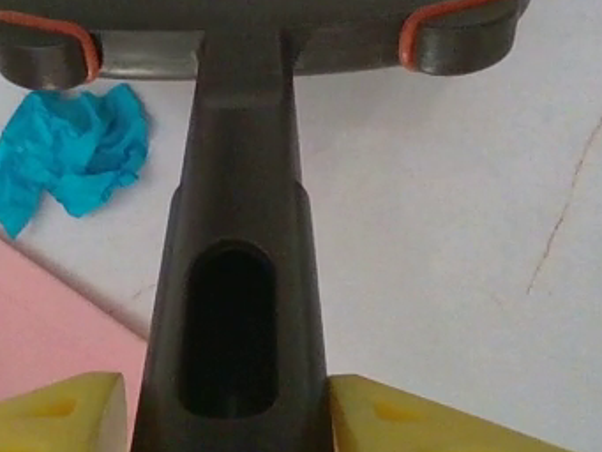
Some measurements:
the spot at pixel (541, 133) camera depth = 24.0 centimeters
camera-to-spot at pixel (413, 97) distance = 24.2 centimeters
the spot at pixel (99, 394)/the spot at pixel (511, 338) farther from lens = The spot at pixel (511, 338)
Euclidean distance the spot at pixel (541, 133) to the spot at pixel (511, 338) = 6.9 centimeters
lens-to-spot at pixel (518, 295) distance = 24.4 centimeters
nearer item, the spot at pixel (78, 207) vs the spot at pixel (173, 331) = The spot at pixel (173, 331)
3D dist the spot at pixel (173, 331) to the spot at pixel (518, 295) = 17.7 centimeters
